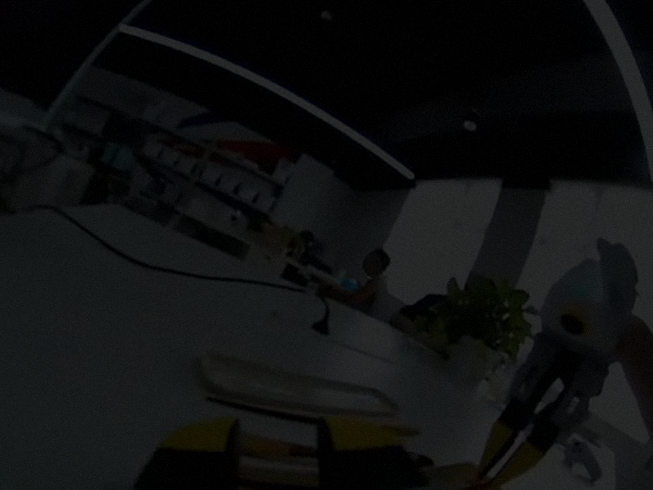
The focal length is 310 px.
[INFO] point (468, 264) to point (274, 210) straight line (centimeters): 314
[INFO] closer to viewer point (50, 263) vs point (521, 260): point (50, 263)
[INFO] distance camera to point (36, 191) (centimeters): 178
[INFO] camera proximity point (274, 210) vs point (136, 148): point (136, 148)
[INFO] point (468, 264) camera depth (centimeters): 300
